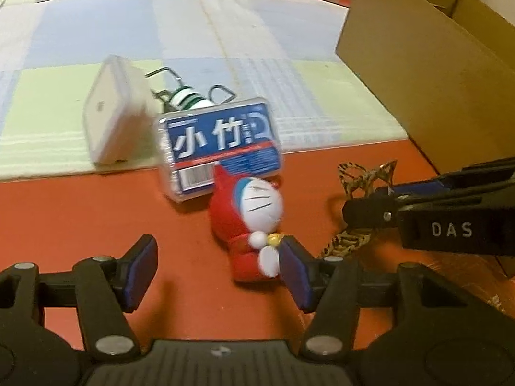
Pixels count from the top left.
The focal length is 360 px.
Measured end to end, the cat figurine seen at (243, 206) is approximately 63 mm.
From the image, the width of the cat figurine seen at (243, 206) is estimated at 40 mm.
